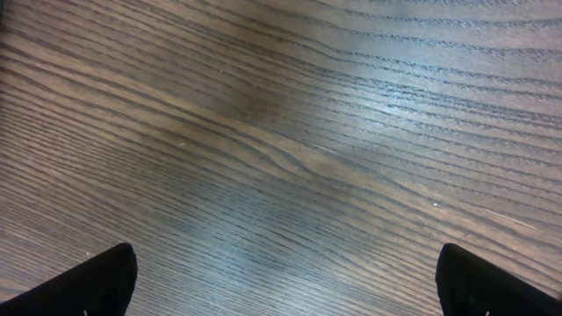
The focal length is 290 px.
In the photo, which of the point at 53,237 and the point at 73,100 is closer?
the point at 73,100

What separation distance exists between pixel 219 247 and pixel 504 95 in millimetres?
183

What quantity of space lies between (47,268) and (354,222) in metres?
0.213

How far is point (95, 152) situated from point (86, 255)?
0.075 meters

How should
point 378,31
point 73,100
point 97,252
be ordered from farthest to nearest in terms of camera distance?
point 97,252, point 73,100, point 378,31

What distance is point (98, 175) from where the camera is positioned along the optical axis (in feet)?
0.580

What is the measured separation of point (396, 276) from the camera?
17.6cm

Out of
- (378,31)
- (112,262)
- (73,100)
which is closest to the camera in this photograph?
(112,262)

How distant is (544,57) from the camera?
0.460 ft

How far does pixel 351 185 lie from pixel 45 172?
0.192 meters

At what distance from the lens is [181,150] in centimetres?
16.8

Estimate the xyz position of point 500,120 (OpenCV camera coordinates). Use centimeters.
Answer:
(11.5, -2.0, 14.9)

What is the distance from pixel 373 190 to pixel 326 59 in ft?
0.257

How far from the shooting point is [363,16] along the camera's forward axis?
0.469 ft

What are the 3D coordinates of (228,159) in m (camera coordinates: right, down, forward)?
(-0.032, 0.000, 0.167)

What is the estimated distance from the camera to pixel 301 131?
6.28 inches

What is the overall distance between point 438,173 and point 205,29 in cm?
15.0

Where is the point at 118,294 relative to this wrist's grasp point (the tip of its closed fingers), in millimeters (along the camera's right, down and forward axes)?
(-49, 8, -9)

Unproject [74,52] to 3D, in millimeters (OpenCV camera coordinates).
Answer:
(-118, -60, 159)

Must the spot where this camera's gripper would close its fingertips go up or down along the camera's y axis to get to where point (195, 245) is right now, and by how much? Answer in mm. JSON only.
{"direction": "down", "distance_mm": 22}

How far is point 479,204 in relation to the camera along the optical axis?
0.161 meters

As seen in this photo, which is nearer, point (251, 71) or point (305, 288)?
point (251, 71)

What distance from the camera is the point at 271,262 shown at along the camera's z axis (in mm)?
182

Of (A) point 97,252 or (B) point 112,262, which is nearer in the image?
(B) point 112,262

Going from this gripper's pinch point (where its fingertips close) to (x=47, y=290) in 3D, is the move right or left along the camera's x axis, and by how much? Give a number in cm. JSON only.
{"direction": "left", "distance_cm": 5.3}

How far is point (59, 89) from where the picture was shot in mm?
165

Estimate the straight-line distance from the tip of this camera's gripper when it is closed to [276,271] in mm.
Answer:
96
